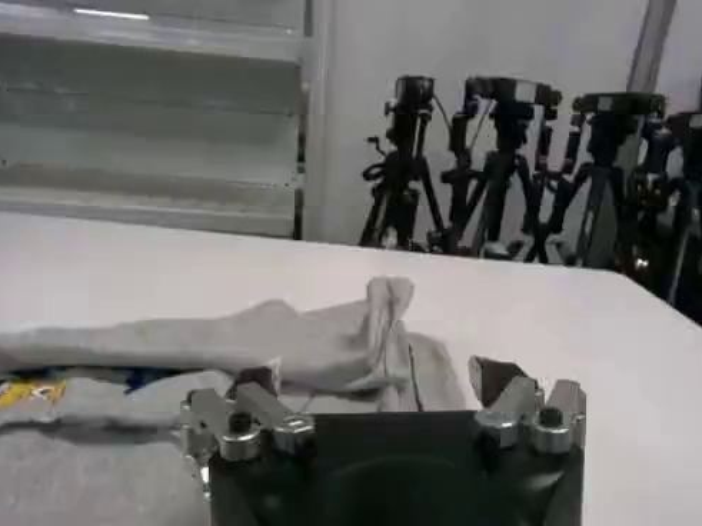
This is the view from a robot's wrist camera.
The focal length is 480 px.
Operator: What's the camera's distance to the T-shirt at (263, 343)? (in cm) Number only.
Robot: 36.9
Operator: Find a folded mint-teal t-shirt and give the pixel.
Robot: folded mint-teal t-shirt not found
